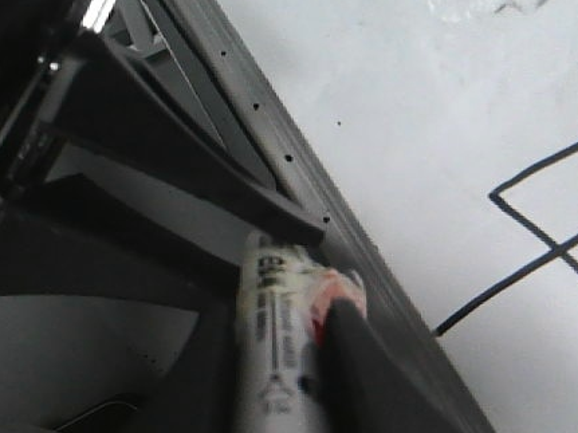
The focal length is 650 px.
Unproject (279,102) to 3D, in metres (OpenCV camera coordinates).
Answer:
(-0.004, -0.050, 0.287)

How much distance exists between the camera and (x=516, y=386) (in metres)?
0.227

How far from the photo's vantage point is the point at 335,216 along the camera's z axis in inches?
10.51

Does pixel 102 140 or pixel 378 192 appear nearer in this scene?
pixel 102 140

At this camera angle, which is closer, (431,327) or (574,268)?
(574,268)

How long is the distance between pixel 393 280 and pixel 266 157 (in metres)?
0.078

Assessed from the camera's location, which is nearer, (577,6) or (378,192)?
(577,6)

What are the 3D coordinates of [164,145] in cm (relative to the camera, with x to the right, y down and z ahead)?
(-2.9, -1.7, 15.4)

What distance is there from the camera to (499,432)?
9.07 inches

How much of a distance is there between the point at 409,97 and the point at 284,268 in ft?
0.451

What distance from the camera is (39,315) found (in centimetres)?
119.2

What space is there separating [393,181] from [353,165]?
20 mm

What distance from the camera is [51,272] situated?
0.162m

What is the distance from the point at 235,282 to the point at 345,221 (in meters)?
0.097

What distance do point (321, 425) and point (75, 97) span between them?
96 millimetres

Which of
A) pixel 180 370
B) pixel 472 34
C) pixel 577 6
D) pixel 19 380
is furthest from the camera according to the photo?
pixel 19 380

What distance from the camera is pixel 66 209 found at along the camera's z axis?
0.156 metres

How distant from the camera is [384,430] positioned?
0.076 metres

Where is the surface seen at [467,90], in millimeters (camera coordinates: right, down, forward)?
(63, -45, 231)

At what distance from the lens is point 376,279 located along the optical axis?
256mm

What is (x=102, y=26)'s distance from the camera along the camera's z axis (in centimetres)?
14.9

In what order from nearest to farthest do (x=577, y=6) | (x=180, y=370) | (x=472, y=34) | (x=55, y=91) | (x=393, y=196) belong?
(x=180, y=370), (x=55, y=91), (x=577, y=6), (x=472, y=34), (x=393, y=196)
